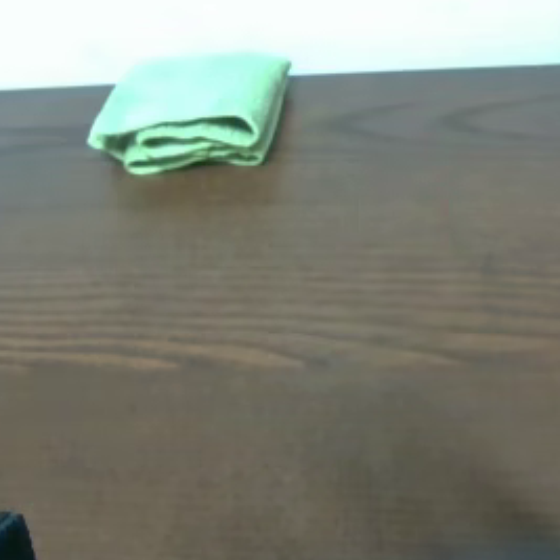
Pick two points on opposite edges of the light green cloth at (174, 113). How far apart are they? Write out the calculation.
True size: about 12.9 cm
Endpoints: (95, 120), (279, 106)
Size in pixels = sqrt((279 - 95)^2 + (120 - 106)^2) = 185 px
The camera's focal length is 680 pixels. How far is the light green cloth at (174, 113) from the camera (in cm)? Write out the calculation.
Distance from the camera = focal length * true size / size in pixels = 680 * 12.9 / 185 = 47.4 cm
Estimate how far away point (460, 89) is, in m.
0.555
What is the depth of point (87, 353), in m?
0.347
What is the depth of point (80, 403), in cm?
32.1
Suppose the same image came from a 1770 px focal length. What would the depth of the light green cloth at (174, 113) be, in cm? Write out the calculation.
Distance from the camera = focal length * true size / size in pixels = 1770 * 12.9 / 185 = 123.4 cm
